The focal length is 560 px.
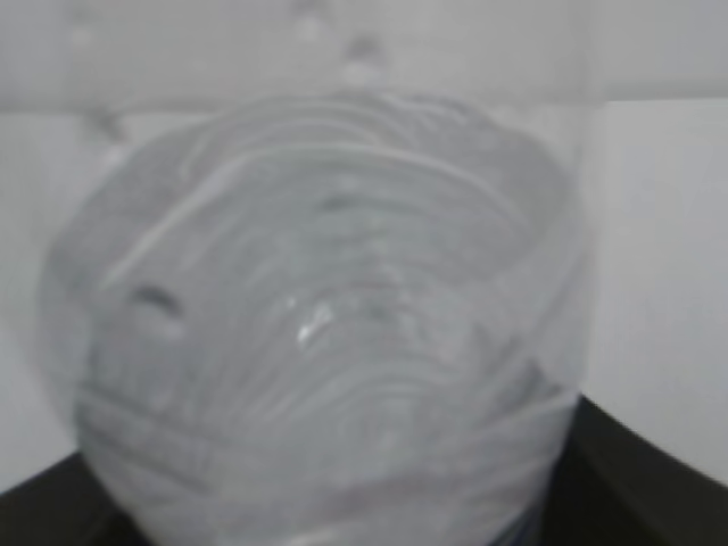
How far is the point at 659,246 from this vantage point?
0.26m

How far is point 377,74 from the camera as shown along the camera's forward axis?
39.0 cm

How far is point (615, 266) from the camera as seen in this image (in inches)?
9.82

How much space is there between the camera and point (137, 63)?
41.6 centimetres

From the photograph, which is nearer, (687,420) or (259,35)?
(687,420)

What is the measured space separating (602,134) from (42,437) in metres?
0.32

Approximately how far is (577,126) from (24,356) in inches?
12.61

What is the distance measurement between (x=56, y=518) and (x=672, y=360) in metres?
0.21

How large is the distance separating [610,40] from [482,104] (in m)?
0.09

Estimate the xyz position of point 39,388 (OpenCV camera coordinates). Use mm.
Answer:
(-140, 58, 241)

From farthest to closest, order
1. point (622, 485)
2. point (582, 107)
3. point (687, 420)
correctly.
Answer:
point (582, 107)
point (687, 420)
point (622, 485)

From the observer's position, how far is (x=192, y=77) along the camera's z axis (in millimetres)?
415

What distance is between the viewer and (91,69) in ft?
1.40

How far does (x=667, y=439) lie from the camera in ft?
0.62

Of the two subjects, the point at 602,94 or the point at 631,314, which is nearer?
the point at 631,314

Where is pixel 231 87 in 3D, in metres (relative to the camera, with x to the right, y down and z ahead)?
(-0.100, -0.123, 0.414)

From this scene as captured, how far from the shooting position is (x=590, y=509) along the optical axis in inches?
3.03
